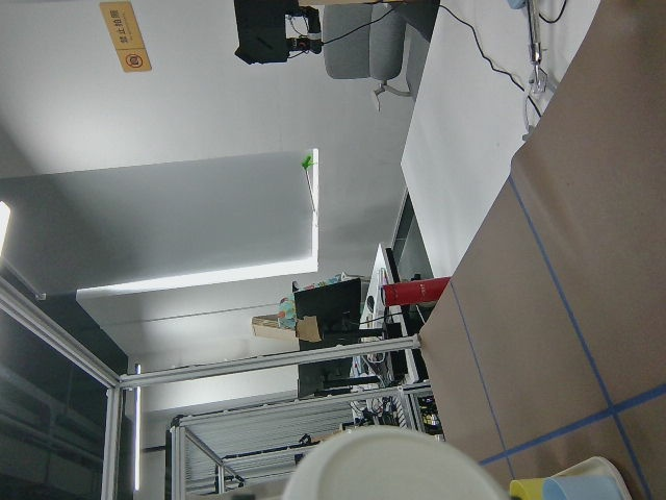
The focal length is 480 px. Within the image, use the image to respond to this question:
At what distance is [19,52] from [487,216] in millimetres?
2629

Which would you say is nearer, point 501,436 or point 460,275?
point 501,436

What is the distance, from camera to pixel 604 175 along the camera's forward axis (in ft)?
1.959

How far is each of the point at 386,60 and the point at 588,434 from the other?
2.232m

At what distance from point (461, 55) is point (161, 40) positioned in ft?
6.281

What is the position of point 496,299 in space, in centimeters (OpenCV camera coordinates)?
(31.7, 10.0, 93.9)

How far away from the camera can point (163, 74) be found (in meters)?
2.705

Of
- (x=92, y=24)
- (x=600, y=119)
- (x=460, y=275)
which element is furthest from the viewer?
(x=92, y=24)

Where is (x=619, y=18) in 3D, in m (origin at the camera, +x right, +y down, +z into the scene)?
(0.321, -0.259, 0.539)

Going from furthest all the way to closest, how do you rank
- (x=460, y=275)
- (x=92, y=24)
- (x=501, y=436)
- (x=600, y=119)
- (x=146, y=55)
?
(x=146, y=55) → (x=92, y=24) → (x=460, y=275) → (x=501, y=436) → (x=600, y=119)

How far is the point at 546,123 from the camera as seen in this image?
702mm

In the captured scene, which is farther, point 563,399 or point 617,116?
point 563,399

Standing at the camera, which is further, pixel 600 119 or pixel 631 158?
pixel 600 119

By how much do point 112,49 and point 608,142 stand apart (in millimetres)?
2626

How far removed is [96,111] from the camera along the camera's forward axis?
9.293 ft

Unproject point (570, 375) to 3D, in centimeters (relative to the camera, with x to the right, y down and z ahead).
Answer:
(35.5, 19.1, 72.1)

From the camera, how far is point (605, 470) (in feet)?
2.137

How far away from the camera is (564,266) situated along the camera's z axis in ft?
2.303

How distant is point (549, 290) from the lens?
747 mm

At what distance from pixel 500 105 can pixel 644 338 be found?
634 mm

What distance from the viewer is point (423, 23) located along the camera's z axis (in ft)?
4.740

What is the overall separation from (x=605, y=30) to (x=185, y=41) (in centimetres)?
243.7

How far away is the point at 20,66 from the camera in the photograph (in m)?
2.521
